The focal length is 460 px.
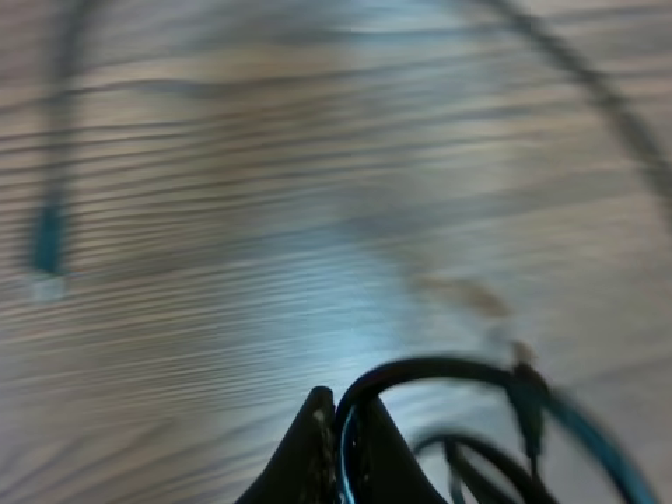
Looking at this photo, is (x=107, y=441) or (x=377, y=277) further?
(x=107, y=441)

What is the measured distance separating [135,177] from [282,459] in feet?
0.487

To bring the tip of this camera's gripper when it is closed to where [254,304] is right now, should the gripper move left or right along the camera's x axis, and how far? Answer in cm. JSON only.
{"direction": "left", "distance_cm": 3.9}

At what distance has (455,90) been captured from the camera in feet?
0.560

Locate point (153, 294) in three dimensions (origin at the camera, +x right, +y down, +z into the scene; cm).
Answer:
(-8.0, 1.9, 20.3)

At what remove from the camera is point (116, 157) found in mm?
178

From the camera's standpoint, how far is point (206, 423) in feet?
0.770

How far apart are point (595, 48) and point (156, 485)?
29.7 cm

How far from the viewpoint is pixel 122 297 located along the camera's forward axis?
0.203 metres

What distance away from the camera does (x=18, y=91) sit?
16.7 centimetres

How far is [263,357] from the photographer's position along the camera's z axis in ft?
0.718

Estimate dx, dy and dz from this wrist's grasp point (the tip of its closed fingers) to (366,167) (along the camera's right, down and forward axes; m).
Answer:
(0.010, -0.068, 0.087)

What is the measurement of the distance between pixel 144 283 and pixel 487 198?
0.152 metres

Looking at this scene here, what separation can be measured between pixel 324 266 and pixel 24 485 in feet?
0.679

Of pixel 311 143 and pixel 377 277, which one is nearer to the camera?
pixel 311 143

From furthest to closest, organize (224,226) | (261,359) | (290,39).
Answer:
(261,359)
(224,226)
(290,39)

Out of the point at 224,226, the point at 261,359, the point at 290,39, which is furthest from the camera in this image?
the point at 261,359

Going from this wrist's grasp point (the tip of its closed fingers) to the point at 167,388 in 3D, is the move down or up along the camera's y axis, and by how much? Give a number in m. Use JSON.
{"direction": "down", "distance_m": 0.033}

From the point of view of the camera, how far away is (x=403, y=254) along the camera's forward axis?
19.8 cm

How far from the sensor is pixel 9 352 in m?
0.213

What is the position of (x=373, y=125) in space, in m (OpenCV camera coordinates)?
(0.014, -0.049, 0.175)

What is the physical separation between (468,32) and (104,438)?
253 millimetres

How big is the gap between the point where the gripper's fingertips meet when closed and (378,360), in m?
0.130

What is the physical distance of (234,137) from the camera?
176 millimetres

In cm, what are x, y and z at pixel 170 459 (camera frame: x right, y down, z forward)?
(-8.8, 11.1, 24.4)

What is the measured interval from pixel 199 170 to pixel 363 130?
2.60 inches

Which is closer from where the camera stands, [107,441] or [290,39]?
[290,39]
